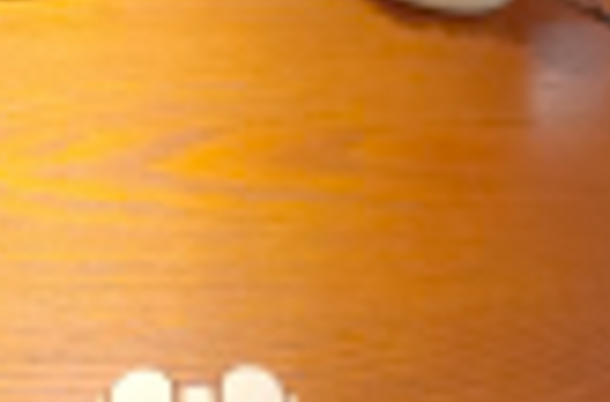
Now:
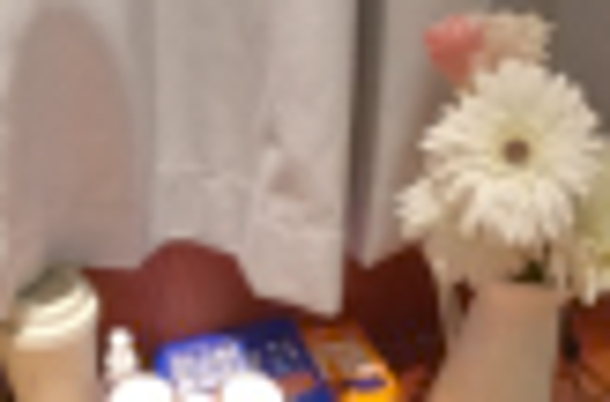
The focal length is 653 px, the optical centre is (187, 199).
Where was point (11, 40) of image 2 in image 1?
out of view
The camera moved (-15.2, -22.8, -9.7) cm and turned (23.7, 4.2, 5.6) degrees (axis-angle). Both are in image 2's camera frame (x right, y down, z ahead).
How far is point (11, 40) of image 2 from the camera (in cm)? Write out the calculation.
In image 1: out of view, so can't triangulate
Depth ~ 36.6 cm
